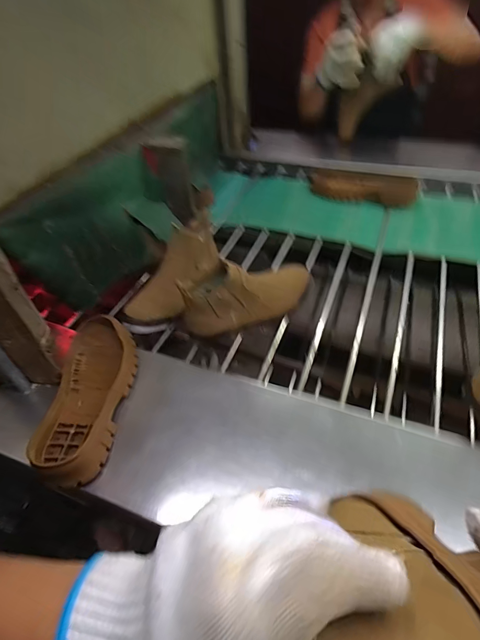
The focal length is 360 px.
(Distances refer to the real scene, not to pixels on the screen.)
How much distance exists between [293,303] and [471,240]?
0.471 meters

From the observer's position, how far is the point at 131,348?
24.78 inches

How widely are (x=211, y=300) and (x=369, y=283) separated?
363 millimetres

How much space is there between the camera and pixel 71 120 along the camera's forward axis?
2.180ft

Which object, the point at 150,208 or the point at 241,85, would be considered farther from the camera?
the point at 241,85

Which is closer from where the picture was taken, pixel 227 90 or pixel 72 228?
pixel 72 228

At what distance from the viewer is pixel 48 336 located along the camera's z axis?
65.1 cm

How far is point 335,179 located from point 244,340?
21.63 inches

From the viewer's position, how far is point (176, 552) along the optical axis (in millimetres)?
190

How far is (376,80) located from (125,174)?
779mm

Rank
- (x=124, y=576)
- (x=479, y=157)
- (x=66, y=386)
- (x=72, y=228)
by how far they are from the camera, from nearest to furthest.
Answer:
(x=124, y=576) < (x=66, y=386) < (x=72, y=228) < (x=479, y=157)

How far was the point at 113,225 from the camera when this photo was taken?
755mm

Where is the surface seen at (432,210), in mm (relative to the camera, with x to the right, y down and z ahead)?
(494, -282, 933)

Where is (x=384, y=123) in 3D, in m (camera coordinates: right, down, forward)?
(0.551, -0.753, 1.387)

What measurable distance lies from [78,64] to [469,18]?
1.268m

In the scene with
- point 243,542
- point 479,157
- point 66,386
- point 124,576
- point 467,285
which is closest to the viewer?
point 243,542

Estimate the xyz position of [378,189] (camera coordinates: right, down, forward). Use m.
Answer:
(0.388, -0.366, 1.013)

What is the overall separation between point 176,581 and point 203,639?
0.029 metres

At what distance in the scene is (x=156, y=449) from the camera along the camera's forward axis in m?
0.511

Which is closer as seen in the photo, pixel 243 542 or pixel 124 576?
pixel 243 542

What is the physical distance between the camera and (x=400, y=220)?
0.943 m

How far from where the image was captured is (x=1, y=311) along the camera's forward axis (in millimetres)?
493

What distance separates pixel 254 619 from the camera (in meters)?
0.152
